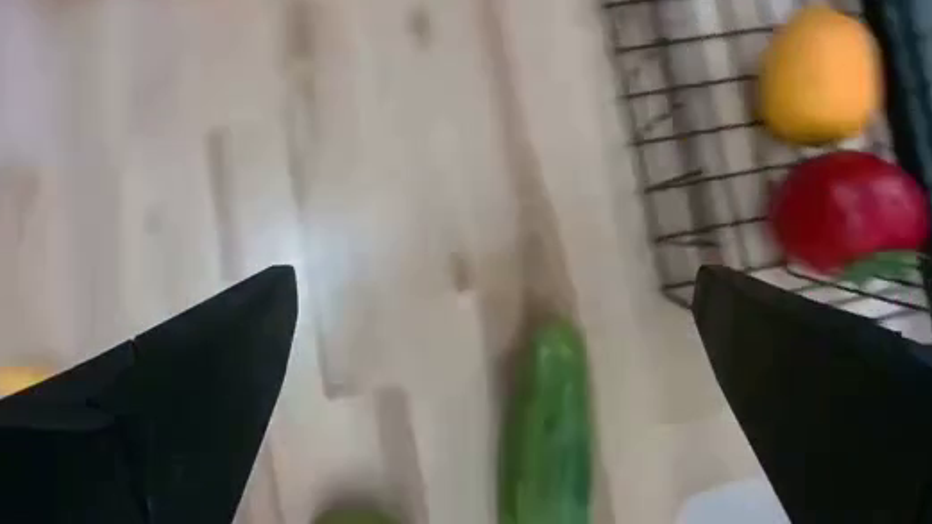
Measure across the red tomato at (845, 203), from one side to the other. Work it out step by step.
Real size ≈ 5.6 cm
Opposite edges: (831, 152), (862, 259)
Apparent size = √((862 − 831)² + (259 − 152)²) = 111 px
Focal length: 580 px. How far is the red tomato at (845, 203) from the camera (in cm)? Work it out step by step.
Distance = focal length × real size ÷ apparent size = 580 × 5.6 ÷ 111 = 29.3 cm
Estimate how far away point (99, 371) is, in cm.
6.5
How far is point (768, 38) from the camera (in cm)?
35.5
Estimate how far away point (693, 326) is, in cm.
33.4
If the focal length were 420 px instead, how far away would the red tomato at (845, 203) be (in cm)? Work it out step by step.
Distance = focal length × real size ÷ apparent size = 420 × 5.6 ÷ 111 = 21.2 cm
